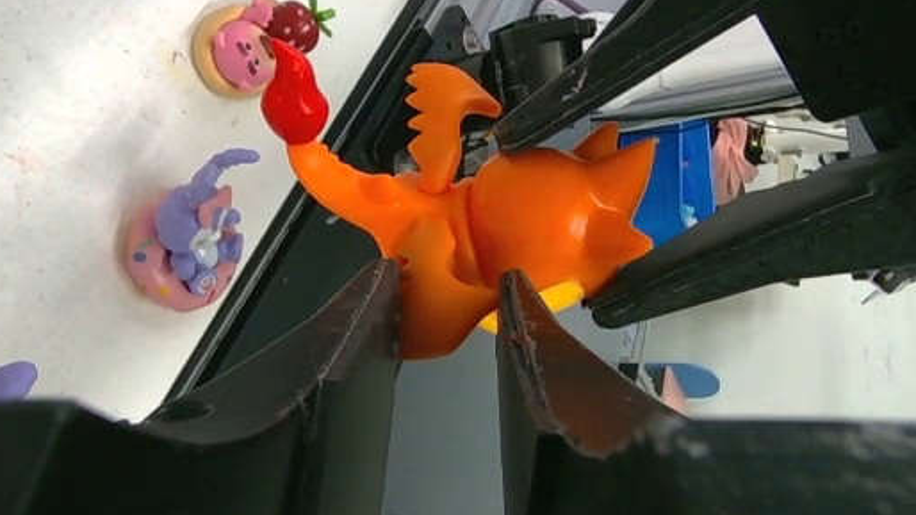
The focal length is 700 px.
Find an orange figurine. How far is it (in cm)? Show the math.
Location: (542, 211)
Opposite edges: (312, 196), (650, 243)
Span in the image = √((650 − 312)² + (243 − 196)²) = 341 px
Actual span ≈ 7.4 cm
Depth = focal length × actual span / span in the image = 700 × 7.4 / 341 = 15.2 cm
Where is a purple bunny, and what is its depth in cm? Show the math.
Location: (191, 228)
Opposite edges: (158, 210), (233, 224)
Span in the image = √((233 − 158)² + (224 − 210)²) = 76 px
Actual span ≈ 3.8 cm
Depth = focal length × actual span / span in the image = 700 × 3.8 / 76 = 35.0 cm
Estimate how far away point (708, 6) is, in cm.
12.6
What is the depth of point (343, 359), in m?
0.092
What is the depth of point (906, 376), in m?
2.291
